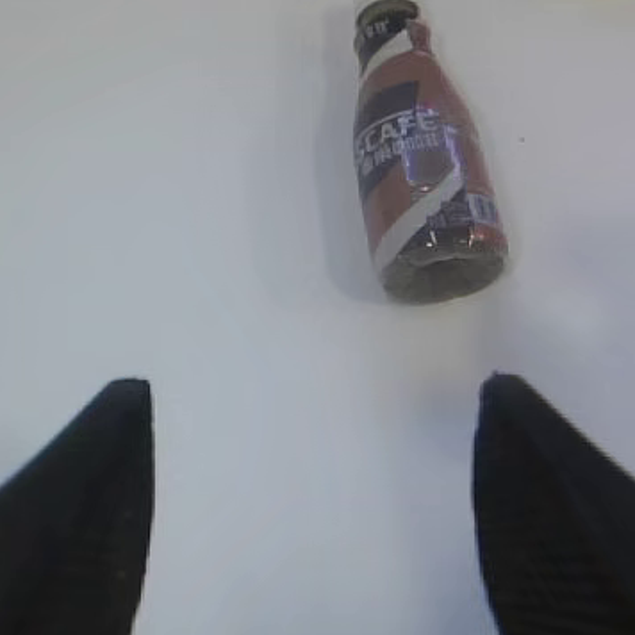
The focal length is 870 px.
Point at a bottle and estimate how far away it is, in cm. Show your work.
Pixel: (436, 241)
Edge pixels: (354, 154), (473, 123)
Size in the image = sqrt((473 - 354)**2 + (154 - 123)**2) = 123 px
Physical size ~ 5.4 cm
Depth = focal length * physical size / size in the image = 870 * 5.4 / 123 = 38.2 cm
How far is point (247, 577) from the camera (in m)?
0.35
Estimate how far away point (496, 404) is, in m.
0.11
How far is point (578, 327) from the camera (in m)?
0.39
